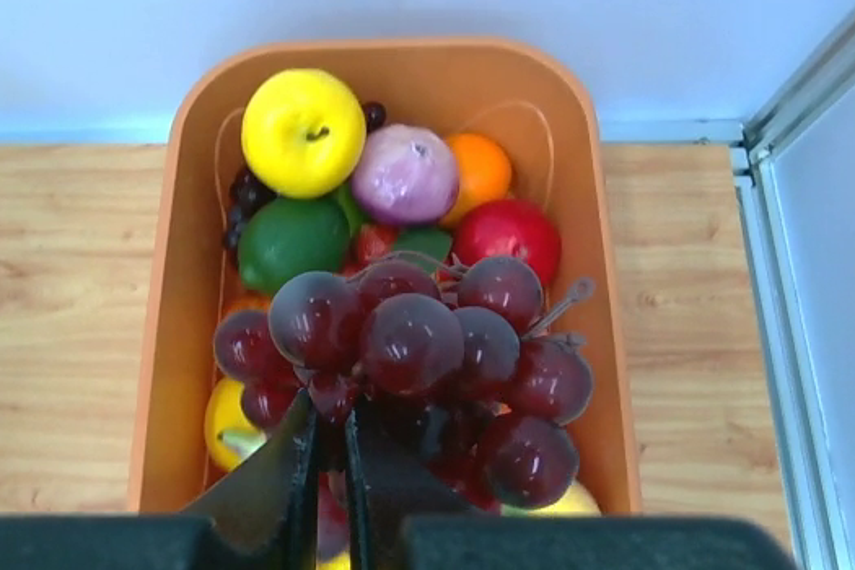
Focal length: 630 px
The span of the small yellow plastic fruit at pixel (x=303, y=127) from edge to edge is 7.7 centimetres.
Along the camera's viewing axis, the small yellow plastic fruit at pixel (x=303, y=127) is 37.6 centimetres out.
